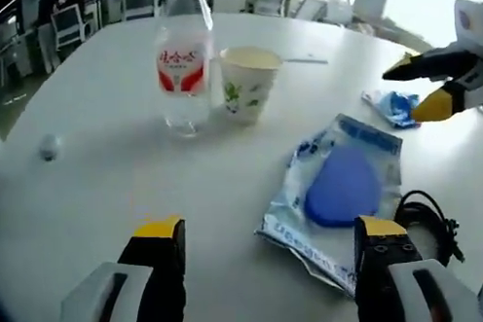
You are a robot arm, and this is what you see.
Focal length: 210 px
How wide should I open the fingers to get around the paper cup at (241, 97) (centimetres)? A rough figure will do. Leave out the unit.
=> 6
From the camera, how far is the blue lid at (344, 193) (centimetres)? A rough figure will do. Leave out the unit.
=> 19
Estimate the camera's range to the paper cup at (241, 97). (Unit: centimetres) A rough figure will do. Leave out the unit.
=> 23
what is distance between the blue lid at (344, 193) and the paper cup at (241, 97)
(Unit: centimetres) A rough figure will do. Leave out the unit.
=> 15
